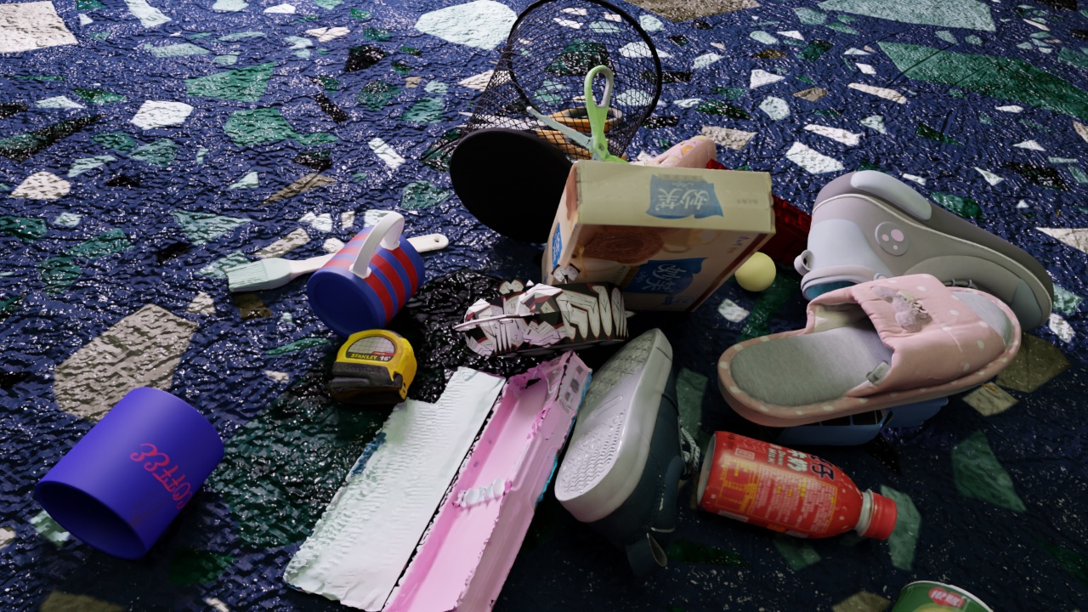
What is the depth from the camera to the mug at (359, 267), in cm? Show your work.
Opposite edges: (310, 307), (404, 222)
Actual span across the view ≈ 11.0 cm
Apparent span = √((404 - 310)² + (307 - 222)²) = 127 px
Focal length ≈ 780 px
Depth = focal length × actual span / apparent span = 780 × 11.0 / 127 = 67.6 cm
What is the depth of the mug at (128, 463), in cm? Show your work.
Opposite edges: (74, 536), (198, 411)
Actual span across the view ≈ 12.0 cm
Apparent span = √((198 - 74)² + (536 - 411)²) = 176 px
Depth = focal length × actual span / apparent span = 780 × 12.0 / 176 = 53.2 cm
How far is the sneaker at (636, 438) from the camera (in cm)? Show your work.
Opposite edges: (664, 334), (604, 536)
Actual span across the view ≈ 16.0 cm
Apparent span = √((664 - 604)² + (536 - 334)²) = 211 px
Depth = focal length × actual span / apparent span = 780 × 16.0 / 211 = 59.1 cm
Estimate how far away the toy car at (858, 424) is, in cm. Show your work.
Opposite edges: (773, 439), (942, 406)
Actual span across the view ≈ 14.3 cm
Apparent span = √((942 - 773)² + (439 - 406)²) = 172 px
Depth = focal length × actual span / apparent span = 780 × 14.3 / 172 = 64.8 cm
